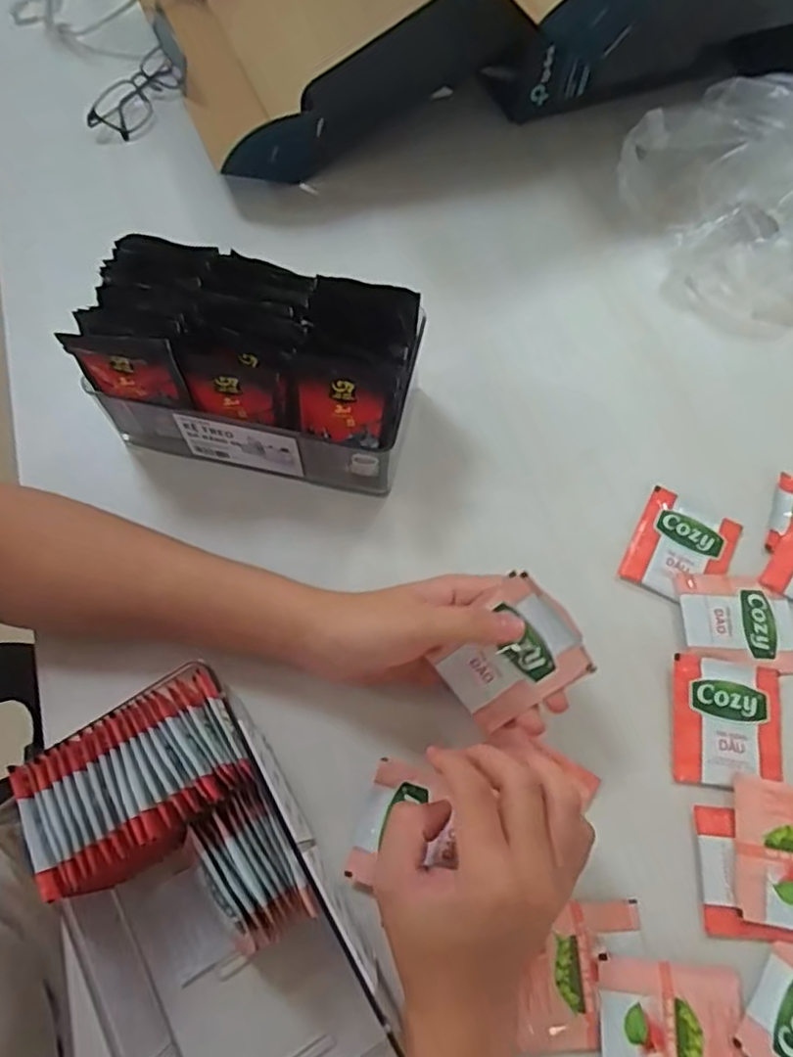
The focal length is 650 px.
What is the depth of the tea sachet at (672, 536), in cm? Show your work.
Opposite edges: (634, 531), (728, 571)
Actual size ~ 7.0 cm
Size in the image = sqrt((728 - 634)**2 + (571 - 531)**2) = 102 px
Distance = focal length * actual size / size in the image = 650 * 7.0 / 102 = 44.6 cm
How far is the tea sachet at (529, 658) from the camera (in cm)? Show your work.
Opposite edges: (458, 700), (568, 613)
Actual size ~ 7.9 cm
Size in the image = sqrt((568 - 458)**2 + (700 - 613)**2) = 140 px
Distance = focal length * actual size / size in the image = 650 * 7.9 / 140 = 36.7 cm
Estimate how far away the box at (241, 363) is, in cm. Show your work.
Opposite edges: (56, 335), (405, 410)
Actual size ~ 24.4 cm
Size in the image = sqrt((405 - 56)**2 + (410 - 335)**2) = 357 px
Distance = focal length * actual size / size in the image = 650 * 24.4 / 357 = 44.4 cm
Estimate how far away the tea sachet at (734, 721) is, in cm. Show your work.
Opposite edges: (726, 661), (726, 789)
Actual size ~ 7.9 cm
Size in the image = 789 - 661 = 128 px
Distance = focal length * actual size / size in the image = 650 * 7.9 / 128 = 40.1 cm
